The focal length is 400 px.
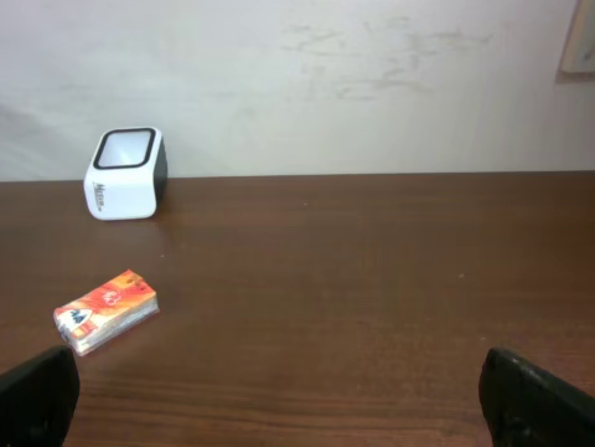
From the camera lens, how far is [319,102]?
1.907ft

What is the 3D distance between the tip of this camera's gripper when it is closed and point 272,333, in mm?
250

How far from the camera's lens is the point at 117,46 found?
54.5cm

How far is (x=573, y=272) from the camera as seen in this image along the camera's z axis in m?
0.406

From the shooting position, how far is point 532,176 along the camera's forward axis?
1.988 feet

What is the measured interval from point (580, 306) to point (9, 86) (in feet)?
2.503

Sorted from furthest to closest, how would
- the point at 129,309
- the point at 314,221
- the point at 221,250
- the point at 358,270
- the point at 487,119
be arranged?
the point at 487,119, the point at 314,221, the point at 221,250, the point at 358,270, the point at 129,309

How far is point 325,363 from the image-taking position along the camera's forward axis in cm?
31.0

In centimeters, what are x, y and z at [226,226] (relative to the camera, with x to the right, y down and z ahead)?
(-8.9, 0.4, 49.6)

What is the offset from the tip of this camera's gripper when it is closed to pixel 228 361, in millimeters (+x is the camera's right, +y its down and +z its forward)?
(-48, 73, 216)

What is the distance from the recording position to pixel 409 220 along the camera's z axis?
19.78 inches

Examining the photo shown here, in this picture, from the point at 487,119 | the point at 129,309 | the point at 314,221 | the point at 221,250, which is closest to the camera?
the point at 129,309

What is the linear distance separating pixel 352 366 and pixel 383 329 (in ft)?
0.162

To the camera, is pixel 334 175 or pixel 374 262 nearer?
pixel 374 262

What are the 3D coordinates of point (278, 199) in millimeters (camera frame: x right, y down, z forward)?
(-28, -33, 559)

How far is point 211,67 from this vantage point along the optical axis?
1.832 ft

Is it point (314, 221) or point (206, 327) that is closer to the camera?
point (206, 327)

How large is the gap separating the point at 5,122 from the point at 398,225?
61.1cm

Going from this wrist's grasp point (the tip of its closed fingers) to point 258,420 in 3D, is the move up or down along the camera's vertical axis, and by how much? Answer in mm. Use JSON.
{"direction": "down", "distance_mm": 97}

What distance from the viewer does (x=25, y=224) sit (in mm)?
513

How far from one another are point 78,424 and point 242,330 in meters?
0.135

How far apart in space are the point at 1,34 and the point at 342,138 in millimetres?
509

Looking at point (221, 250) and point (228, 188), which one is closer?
point (221, 250)

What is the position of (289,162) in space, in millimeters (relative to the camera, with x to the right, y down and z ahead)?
(-14, -95, 626)

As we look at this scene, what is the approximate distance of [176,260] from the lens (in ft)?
1.427

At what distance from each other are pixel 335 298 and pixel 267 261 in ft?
0.299

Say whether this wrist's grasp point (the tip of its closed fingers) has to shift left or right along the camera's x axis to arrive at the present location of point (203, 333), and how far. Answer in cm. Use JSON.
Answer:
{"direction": "left", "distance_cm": 7.4}
